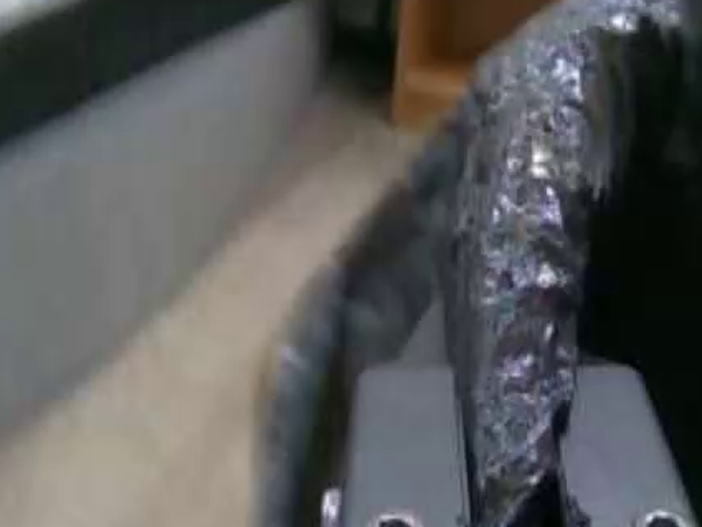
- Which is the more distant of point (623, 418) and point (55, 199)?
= point (55, 199)
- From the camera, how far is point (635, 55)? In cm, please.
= 13.9
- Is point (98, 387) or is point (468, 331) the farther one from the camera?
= point (98, 387)
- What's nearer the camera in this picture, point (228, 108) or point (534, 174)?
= point (534, 174)
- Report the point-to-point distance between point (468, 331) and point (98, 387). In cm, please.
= 73.5
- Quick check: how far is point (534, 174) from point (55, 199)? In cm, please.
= 68.7
